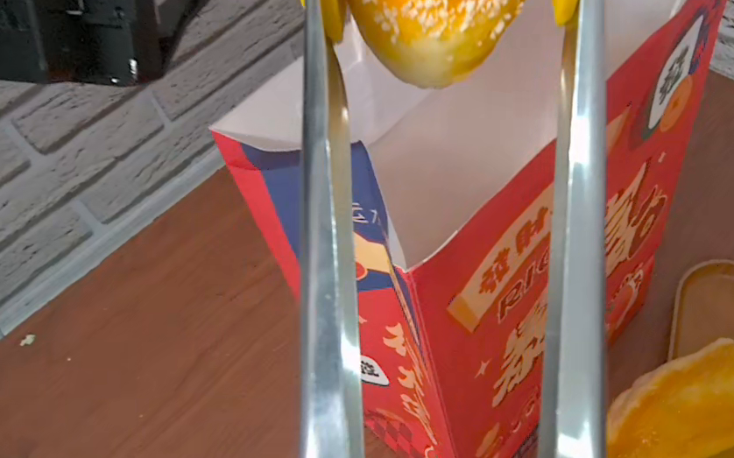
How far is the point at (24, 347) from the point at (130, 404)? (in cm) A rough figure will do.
~12 cm

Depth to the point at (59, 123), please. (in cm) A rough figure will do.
~63 cm

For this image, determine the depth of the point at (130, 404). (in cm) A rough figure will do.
~48 cm

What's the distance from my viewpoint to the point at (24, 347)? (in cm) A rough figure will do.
~53 cm

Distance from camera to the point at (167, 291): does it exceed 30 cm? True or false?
True

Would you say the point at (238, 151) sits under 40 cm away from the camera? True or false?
True

